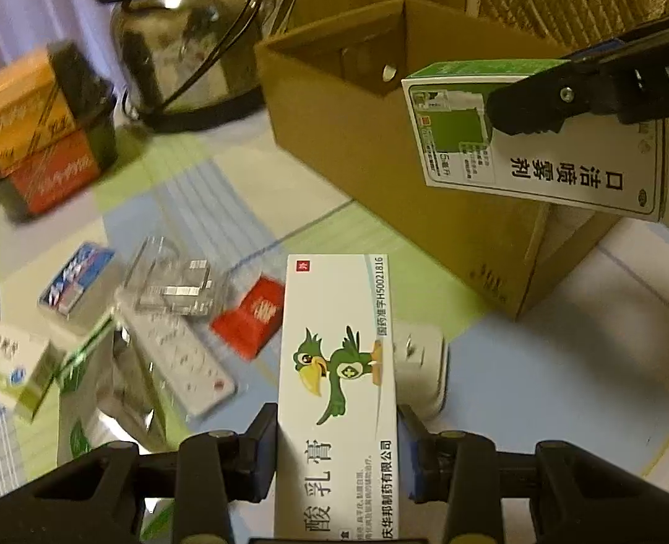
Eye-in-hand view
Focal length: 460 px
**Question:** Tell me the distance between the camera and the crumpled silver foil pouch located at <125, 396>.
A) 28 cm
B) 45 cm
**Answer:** A

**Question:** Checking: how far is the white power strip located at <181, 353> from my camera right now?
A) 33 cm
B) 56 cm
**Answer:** A

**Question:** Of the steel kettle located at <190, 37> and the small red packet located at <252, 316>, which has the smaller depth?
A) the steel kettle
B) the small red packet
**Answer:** B

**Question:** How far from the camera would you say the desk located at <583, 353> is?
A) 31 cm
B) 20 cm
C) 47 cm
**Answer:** A

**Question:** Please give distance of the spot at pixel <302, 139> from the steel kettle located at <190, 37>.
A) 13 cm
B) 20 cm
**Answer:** B

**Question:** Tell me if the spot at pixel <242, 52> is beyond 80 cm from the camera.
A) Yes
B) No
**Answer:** B

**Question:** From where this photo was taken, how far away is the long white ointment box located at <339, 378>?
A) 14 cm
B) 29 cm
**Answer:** A

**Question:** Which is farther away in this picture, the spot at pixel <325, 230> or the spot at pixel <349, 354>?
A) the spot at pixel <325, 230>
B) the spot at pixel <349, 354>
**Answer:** A

